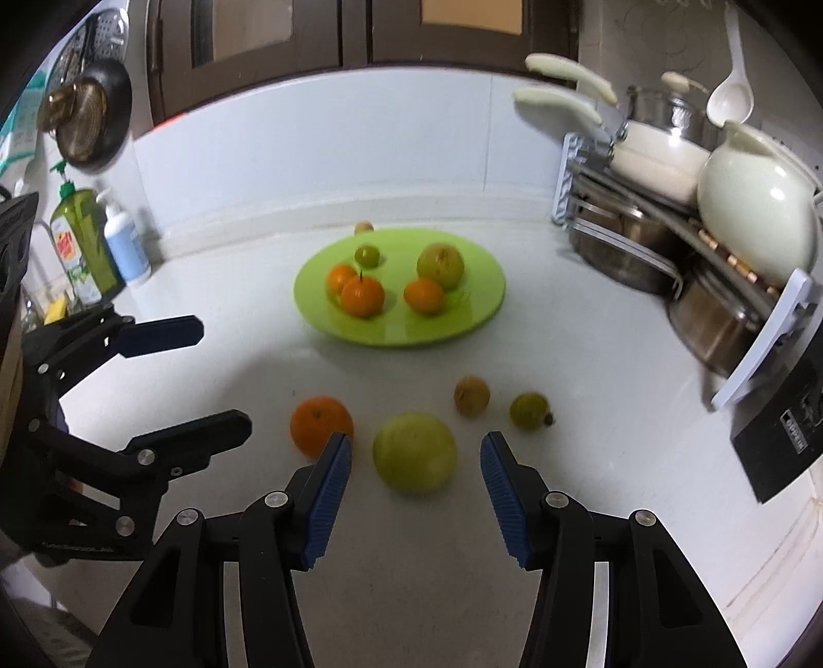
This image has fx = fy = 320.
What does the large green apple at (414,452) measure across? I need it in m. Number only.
0.047
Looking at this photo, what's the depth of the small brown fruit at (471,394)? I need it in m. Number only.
0.209
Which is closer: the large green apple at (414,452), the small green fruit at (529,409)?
large green apple
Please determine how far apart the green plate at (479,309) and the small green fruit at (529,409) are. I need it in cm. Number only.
11.3
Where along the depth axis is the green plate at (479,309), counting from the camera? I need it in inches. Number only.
11.0
